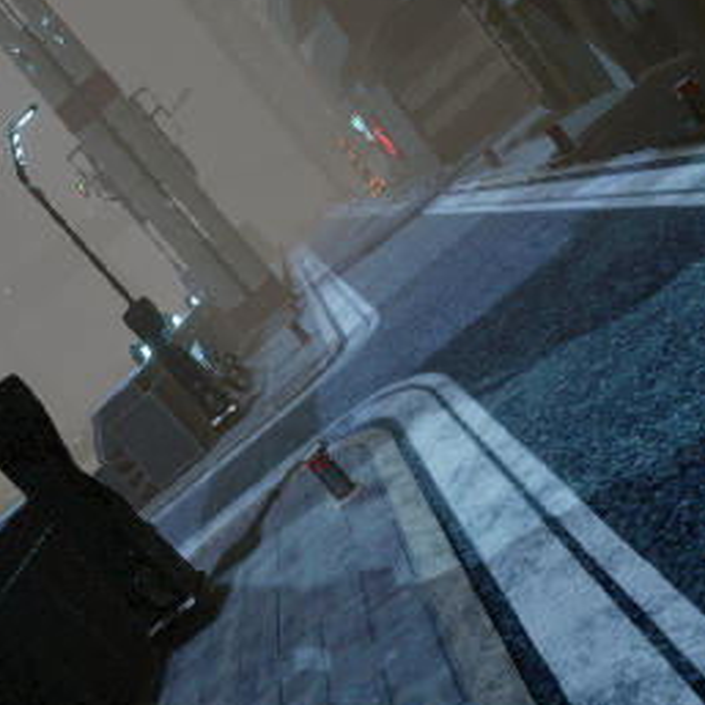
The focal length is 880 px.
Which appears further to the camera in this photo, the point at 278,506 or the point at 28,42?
the point at 28,42

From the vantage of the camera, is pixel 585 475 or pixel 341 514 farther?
pixel 341 514

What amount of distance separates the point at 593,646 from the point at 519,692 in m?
0.42

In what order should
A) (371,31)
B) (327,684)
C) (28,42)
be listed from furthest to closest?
1. (371,31)
2. (28,42)
3. (327,684)

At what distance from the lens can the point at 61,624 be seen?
24.6ft

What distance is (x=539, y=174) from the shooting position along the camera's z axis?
16670 millimetres

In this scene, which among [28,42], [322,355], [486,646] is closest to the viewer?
[486,646]

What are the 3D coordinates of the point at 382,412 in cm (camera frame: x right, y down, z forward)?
(33, 77, 1040)

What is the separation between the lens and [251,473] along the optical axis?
12542 mm

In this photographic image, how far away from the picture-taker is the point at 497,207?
16.9 m

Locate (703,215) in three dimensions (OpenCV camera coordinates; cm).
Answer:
(314, -116, 857)

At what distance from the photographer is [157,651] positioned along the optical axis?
855cm

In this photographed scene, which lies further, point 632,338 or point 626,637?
point 632,338

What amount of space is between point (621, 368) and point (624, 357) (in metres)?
0.17

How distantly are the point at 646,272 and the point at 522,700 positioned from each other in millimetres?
5069

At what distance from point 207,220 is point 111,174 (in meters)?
3.67

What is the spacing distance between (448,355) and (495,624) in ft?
19.0

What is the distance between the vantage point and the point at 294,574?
7.77 m

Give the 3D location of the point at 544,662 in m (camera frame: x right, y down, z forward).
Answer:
(0.96, 1.59, 4.39)

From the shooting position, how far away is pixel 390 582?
6.29 m

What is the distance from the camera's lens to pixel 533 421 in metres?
7.10

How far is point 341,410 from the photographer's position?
11945mm

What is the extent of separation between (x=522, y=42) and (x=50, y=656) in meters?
17.7
